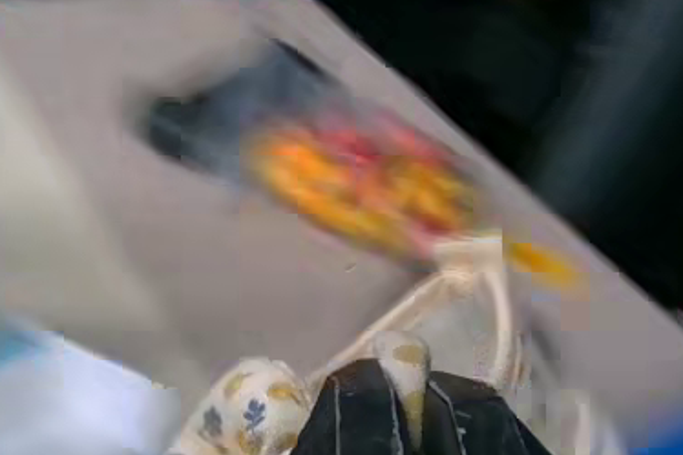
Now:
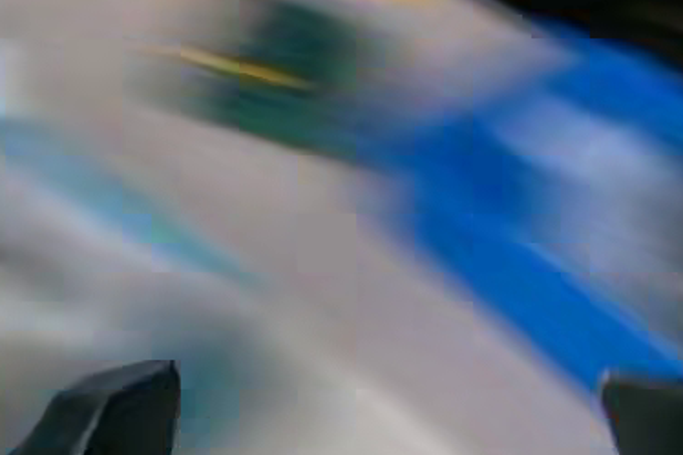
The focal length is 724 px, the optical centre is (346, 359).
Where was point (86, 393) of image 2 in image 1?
on the gripper
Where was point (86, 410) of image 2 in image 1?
on the gripper
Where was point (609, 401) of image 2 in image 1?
on the gripper
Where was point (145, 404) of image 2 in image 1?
on the gripper
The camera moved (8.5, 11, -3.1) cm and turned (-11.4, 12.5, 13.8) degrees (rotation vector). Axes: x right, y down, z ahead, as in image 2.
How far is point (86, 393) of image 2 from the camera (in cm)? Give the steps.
In image 1: it moves with the camera, so can't triangulate
Depth by eye ≈ 7.7 cm
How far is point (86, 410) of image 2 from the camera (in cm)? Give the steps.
In image 1: it moves with the camera, so can't triangulate
Depth by eye ≈ 7.4 cm
